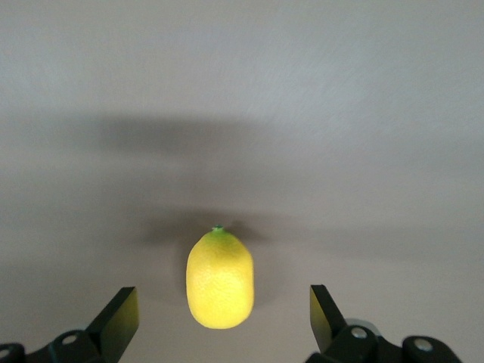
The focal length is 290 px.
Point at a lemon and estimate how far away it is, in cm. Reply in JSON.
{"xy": [221, 278], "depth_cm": 22.2}
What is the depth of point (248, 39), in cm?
23.7
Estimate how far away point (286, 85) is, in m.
0.246
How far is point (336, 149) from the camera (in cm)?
25.9
